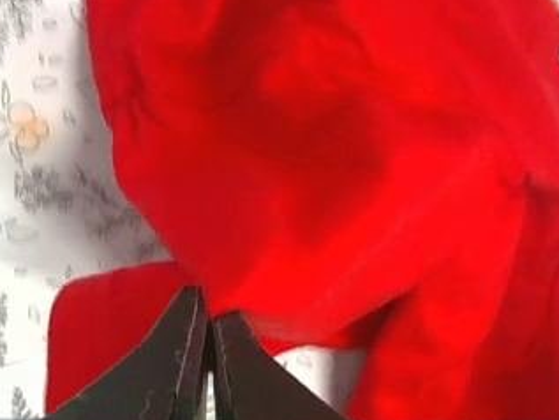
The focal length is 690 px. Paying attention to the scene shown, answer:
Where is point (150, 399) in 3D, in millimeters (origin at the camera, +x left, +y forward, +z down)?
(16, 83, 23)

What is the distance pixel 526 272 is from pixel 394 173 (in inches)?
5.85

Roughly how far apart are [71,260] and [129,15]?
0.096 meters

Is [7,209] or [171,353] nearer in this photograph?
[171,353]

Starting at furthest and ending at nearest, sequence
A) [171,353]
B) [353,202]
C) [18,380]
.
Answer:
[18,380] > [353,202] > [171,353]

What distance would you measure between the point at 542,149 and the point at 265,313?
0.529 ft

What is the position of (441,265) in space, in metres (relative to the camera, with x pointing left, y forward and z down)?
(-0.068, 0.301, 0.024)

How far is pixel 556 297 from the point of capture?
0.372m

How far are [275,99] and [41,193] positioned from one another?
3.72 inches

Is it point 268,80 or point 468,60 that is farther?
point 468,60

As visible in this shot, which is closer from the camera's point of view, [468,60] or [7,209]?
[7,209]

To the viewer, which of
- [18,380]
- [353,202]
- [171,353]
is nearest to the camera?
[171,353]

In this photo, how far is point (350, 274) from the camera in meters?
0.244

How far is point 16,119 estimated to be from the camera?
245 mm

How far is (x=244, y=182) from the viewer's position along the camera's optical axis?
0.785 feet

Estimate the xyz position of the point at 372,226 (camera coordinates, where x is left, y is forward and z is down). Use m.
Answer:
(-0.031, 0.240, 0.006)

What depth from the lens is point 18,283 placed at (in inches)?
10.11

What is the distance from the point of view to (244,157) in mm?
247

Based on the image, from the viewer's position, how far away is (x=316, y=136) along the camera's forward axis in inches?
9.69

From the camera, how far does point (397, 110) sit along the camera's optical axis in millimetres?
255

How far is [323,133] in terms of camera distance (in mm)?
246

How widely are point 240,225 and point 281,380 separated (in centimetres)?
13.8

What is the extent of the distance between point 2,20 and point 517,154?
0.210m
